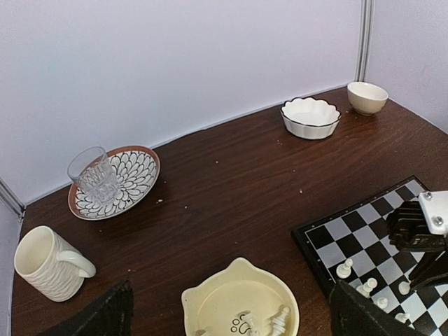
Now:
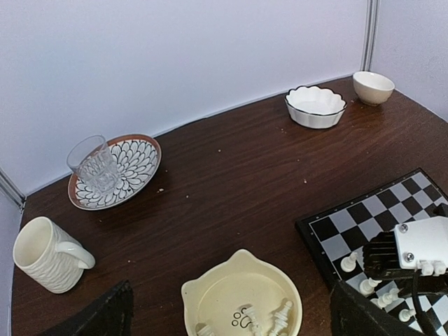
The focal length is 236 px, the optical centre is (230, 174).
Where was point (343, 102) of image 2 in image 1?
[337, 113]
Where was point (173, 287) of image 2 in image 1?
[173, 295]
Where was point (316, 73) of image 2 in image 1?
[311, 83]
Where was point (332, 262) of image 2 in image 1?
[328, 269]
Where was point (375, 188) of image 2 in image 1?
[369, 197]
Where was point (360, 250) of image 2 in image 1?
[355, 257]
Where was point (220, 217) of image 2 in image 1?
[218, 227]
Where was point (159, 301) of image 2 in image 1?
[159, 309]
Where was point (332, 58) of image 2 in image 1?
[327, 69]
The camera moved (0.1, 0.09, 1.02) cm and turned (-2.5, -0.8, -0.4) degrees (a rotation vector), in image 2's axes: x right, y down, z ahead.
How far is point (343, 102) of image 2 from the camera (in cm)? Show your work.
Match in image 1: (337, 113)
Lens distortion: too large to triangulate
Estimated depth ≈ 47.2 cm
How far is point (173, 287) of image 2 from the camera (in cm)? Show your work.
Match in image 1: (173, 295)
Lens distortion: too large to triangulate
Estimated depth ≈ 28.3 cm
